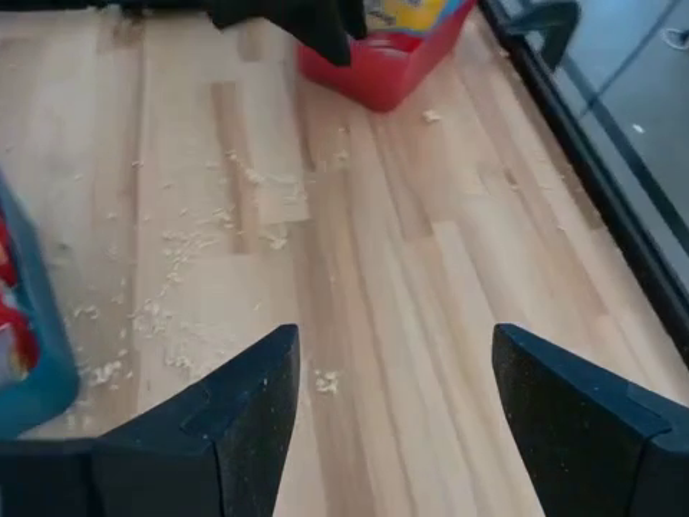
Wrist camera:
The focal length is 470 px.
Input: How far apart are the jaw tips and the red plastic bin located at [383, 65]? Roughly is fine.
Output: 37 centimetres
